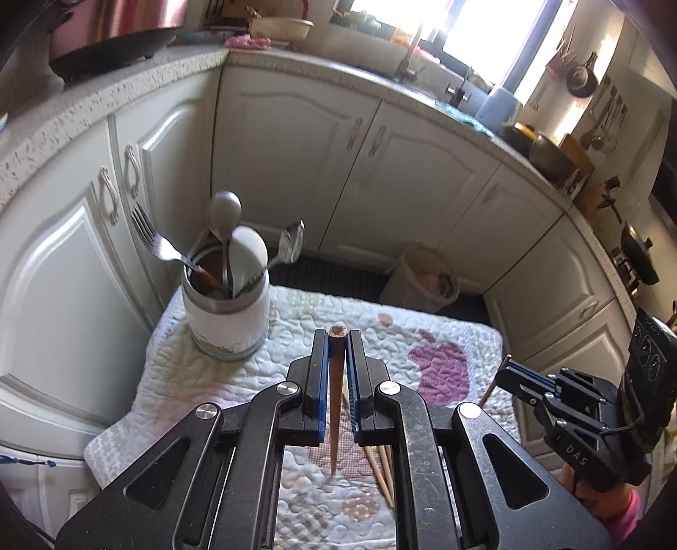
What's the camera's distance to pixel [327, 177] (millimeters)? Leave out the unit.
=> 798
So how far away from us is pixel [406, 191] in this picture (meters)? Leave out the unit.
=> 0.823
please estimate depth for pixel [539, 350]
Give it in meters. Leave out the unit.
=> 0.837
